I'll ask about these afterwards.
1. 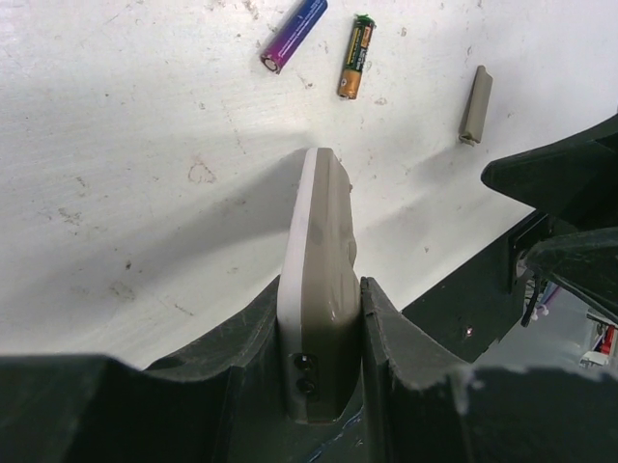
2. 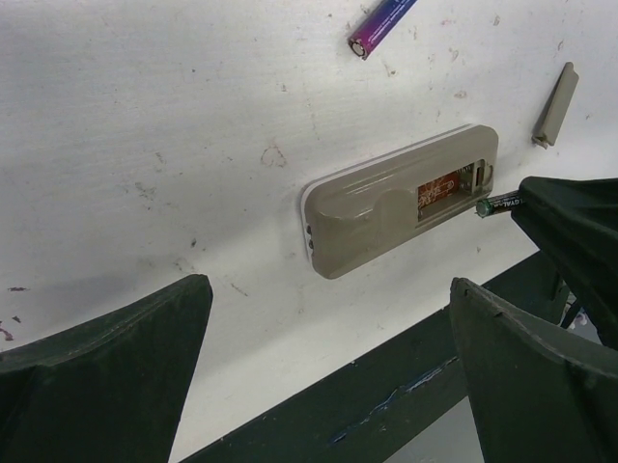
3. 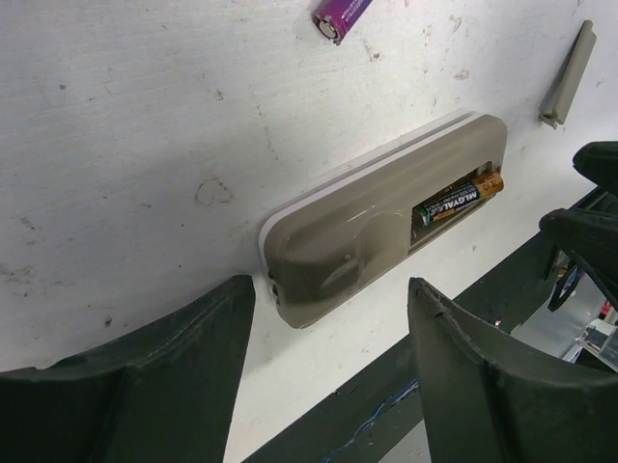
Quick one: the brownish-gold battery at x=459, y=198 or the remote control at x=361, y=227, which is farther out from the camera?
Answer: The brownish-gold battery.
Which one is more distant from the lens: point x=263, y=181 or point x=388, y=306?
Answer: Point x=388, y=306.
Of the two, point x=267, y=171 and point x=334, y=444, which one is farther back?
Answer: Point x=334, y=444.
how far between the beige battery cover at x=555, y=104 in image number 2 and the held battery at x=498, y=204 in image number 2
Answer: 121 millimetres.
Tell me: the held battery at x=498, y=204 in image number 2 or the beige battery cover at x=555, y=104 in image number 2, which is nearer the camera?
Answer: The held battery.
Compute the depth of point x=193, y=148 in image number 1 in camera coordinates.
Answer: 184 millimetres.
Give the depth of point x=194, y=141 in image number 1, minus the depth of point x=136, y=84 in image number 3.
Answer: 80 millimetres.
